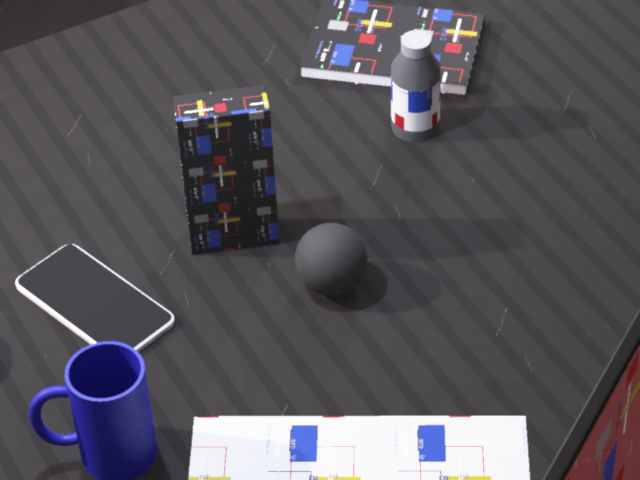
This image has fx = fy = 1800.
### Farther one, the mug at (105, 423) or the bottle at (415, 89)? Reply in plain English.
Between the mug at (105, 423) and the bottle at (415, 89), the object deeper in the scene is the bottle.

### What's the camera's distance to pixel (290, 209)? Reply in plain English.
The scene depth at pixel (290, 209) is 6.0 ft.

### How far is the mug at (105, 423) from pixel (621, 292)? Reply in plain English.
The estimated distance from pixel (621, 292) to the mug at (105, 423) is 1.7 ft.

### Depth estimate for the box at (227, 169), please. Reply in plain English.
The distance between the camera and the box at (227, 169) comes out to 5.6 ft.

### Which has more distance from the camera: the phone at (94, 300) or pixel (547, 27)? Reply in plain English.
Between pixel (547, 27) and the phone at (94, 300), the object deeper in the scene is pixel (547, 27).

